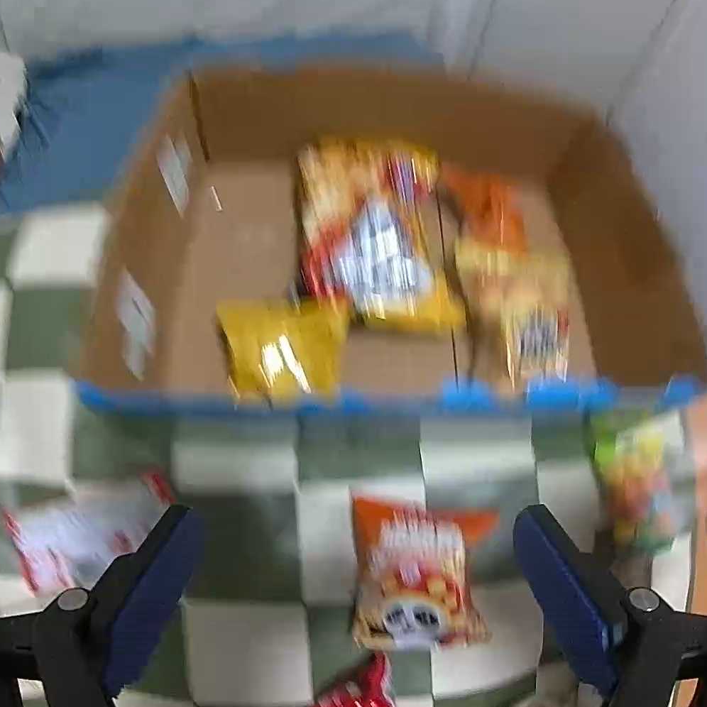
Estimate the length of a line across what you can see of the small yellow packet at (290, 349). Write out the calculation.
Actual span ~ 6.5 cm
Opposite edges: (228, 350), (342, 349)
Span in pixels = sqrt((342 - 228)**2 + (350 - 349)**2) = 114 px
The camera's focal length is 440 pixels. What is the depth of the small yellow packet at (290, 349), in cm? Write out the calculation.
Distance from the camera = focal length * actual span / span in pixels = 440 * 6.5 / 114 = 25.1 cm
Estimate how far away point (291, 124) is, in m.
0.281
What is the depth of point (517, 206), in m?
0.333
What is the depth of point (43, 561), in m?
0.217
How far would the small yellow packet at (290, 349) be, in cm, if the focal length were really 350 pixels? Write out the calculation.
Distance from the camera = focal length * actual span / span in pixels = 350 * 6.5 / 114 = 20.0 cm
